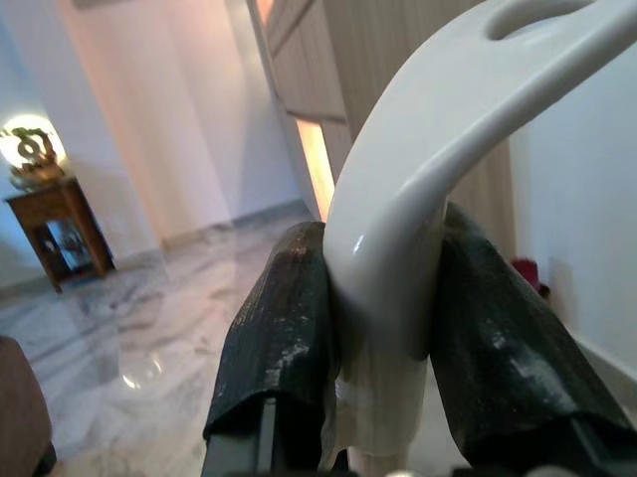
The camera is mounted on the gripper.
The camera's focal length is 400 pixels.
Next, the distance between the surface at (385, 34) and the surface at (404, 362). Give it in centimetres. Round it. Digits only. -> 103
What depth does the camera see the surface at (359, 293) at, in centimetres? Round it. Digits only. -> 7
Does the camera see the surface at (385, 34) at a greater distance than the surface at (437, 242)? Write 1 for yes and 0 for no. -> 1
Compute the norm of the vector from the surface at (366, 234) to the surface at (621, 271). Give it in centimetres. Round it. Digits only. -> 106
